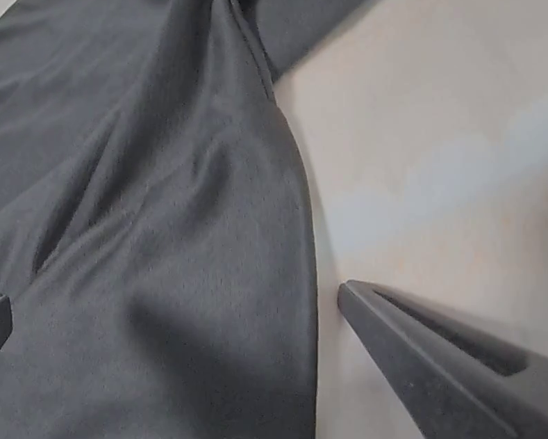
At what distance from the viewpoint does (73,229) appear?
133mm

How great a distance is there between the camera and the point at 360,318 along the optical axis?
0.088 m

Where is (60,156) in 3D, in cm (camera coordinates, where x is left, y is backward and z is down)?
(10.7, -15.9, -2.8)

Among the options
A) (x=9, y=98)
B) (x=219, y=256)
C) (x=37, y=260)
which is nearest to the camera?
(x=219, y=256)

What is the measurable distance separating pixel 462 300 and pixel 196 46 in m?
0.119

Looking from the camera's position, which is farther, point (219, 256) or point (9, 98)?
point (9, 98)

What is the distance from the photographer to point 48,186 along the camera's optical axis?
0.500 feet

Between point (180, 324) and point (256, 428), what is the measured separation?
0.036m

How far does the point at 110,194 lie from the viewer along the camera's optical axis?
128mm

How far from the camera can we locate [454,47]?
9.9 centimetres

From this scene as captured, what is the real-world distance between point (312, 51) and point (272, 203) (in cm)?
5.6

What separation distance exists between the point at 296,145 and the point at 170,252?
2.06 inches

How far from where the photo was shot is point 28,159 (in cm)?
17.2

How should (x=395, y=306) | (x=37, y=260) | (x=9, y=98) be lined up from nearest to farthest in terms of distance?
(x=395, y=306), (x=37, y=260), (x=9, y=98)

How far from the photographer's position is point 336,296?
98 millimetres

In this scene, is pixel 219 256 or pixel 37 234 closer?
pixel 219 256

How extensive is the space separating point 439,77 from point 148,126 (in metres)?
0.099

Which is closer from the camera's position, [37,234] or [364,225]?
[364,225]

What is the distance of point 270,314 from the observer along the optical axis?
9.8 centimetres

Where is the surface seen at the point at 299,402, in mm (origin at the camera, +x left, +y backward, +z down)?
(-8, -89, 44)

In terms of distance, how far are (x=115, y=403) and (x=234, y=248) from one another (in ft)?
0.201

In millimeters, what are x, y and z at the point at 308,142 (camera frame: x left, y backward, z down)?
(-11, -112, -23)

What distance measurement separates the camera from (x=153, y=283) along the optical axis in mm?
113
